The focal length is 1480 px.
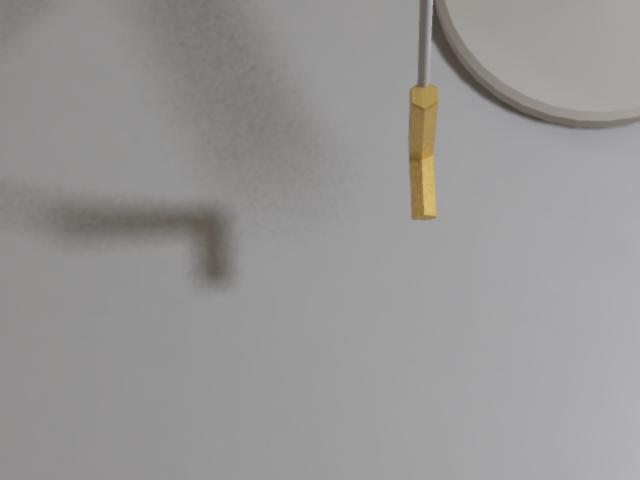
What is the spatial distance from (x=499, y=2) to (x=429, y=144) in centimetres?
16.3

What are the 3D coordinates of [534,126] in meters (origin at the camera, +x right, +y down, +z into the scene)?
(0.089, -0.047, 0.612)

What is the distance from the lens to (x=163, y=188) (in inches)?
24.16

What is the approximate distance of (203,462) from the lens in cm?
58.4

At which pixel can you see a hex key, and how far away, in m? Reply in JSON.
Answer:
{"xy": [422, 150], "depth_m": 0.471}

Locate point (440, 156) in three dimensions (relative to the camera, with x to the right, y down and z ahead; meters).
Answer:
(0.050, -0.035, 0.611)

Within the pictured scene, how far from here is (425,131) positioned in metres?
0.449

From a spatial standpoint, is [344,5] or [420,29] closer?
[420,29]

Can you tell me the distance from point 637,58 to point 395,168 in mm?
108

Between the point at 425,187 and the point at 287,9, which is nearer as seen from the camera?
the point at 425,187

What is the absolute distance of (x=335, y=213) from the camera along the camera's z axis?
607 mm

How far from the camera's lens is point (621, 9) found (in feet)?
1.994

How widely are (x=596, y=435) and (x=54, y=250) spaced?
232mm

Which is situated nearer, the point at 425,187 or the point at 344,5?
the point at 425,187

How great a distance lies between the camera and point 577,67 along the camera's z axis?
0.603 meters

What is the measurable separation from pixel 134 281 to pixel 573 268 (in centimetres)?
17.9

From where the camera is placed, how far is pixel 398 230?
60.4 cm

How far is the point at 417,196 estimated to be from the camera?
48.4cm
